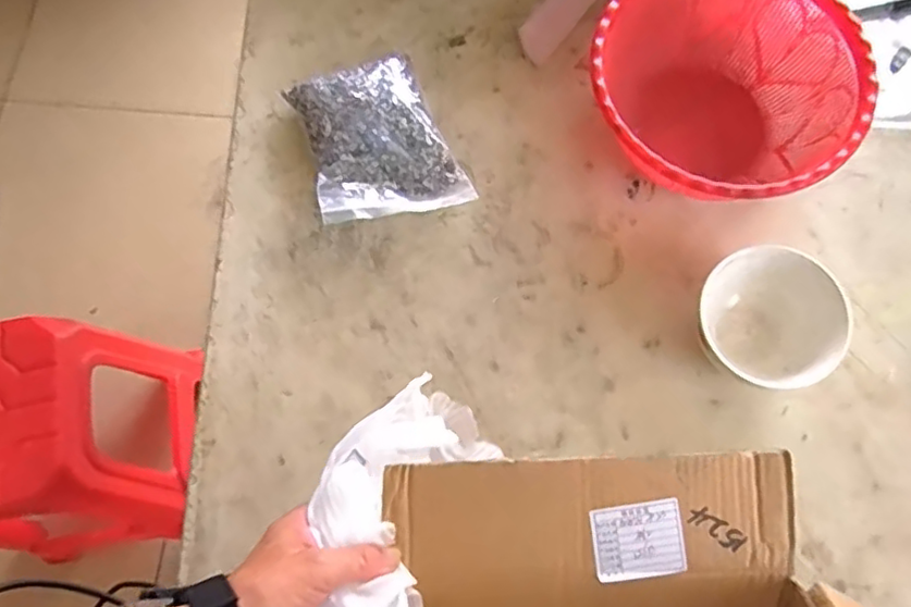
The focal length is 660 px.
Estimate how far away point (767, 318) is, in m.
0.56
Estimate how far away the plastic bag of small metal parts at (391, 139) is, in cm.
65.5
